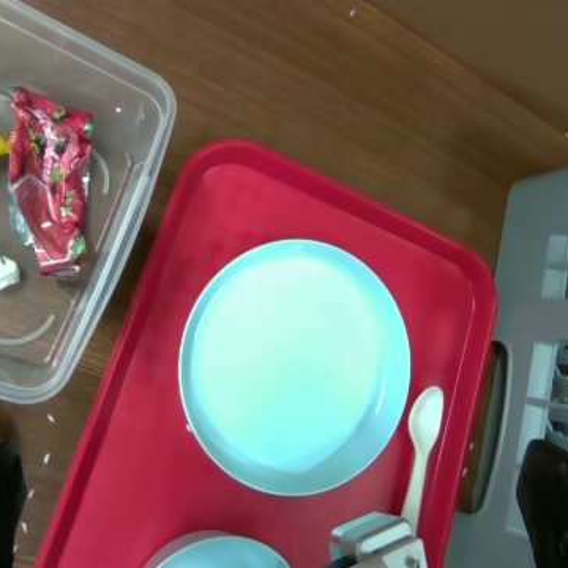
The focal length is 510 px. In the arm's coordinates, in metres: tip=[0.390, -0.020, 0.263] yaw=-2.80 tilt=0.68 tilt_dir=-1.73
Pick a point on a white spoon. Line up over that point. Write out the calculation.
White spoon: at (426, 411)
Where the gripper would land: (126, 383)
Gap right in the image ≈ 0.241 m
Gap up in the image ≈ -0.025 m
Image right, in the arm's axes = (cos(yaw), sin(yaw)) = (cos(-2.80), sin(-2.80)) = (-0.942, -0.335)
Image up, in the arm's axes = (-sin(yaw), cos(yaw)) = (0.335, -0.942)
Move = gap right × image right + gap up × image up = 0.241 × (-0.942, -0.335) + (-0.025) × (0.335, -0.942) = (-0.235, -0.057) m
Target = tip + move = (0.390, -0.020) + (-0.235, -0.057) = (0.155, -0.077) m
Length of the move = √((-0.235)² + (-0.057)²) = 0.242 m
Lined up before moving (within 0.02 m)? 0.242 ≥ 0.02, so no
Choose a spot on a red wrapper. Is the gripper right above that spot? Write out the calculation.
Red wrapper: at (51, 136)
Where the gripper would land: (126, 383)
Gap right in the image ≈ -0.056 m
Gap up in the image ≈ 0.158 m
Image right, in the arm's axes = (cos(yaw), sin(yaw)) = (cos(-2.80), sin(-2.80)) = (-0.942, -0.335)
Image up, in the arm's axes = (-sin(yaw), cos(yaw)) = (0.335, -0.942)
Move = gap right × image right + gap up × image up = -0.056 × (-0.942, -0.335) + 0.158 × (0.335, -0.942) = (0.106, -0.130) m
Target = tip + move = (0.390, -0.020) + (0.106, -0.130) = (0.496, -0.150) m
Length of the move = √(0.106² + (-0.130)²) = 0.168 m
Lined up (within 0.02 m)? 0.168 ≥ 0.02, so no
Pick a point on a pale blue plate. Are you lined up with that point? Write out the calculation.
Pale blue plate: at (294, 349)
Where the gripper would land: (126, 383)
Gap right in the image ≈ 0.123 m
Gap up in the image ≈ 0.024 m
Image right, in the arm's axes = (cos(yaw), sin(yaw)) = (cos(-2.80), sin(-2.80)) = (-0.942, -0.335)
Image up, in the arm's axes = (-sin(yaw), cos(yaw)) = (0.335, -0.942)
Move = gap right × image right + gap up × image up = 0.123 × (-0.942, -0.335) + 0.024 × (0.335, -0.942) = (-0.108, -0.064) m
Target = tip + move = (0.390, -0.020) + (-0.108, -0.064) = (0.282, -0.084) m
Length of the move = √((-0.108)² + (-0.064)²) = 0.126 m
Lined up (within 0.02 m)? 0.126 ≥ 0.02, so no
